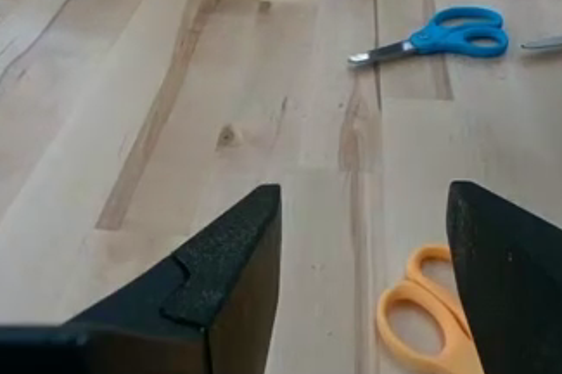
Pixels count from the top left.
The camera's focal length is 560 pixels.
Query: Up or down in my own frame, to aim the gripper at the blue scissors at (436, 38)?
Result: Move the gripper down.
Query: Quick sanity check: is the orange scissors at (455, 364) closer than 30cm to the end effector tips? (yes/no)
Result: yes
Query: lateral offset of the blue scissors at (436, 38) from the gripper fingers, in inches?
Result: About 2.8in to the right, I think.
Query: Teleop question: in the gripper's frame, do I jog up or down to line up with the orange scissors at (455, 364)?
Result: The gripper should go down.
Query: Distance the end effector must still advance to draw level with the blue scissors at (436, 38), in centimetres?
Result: I'd say 27.4cm.
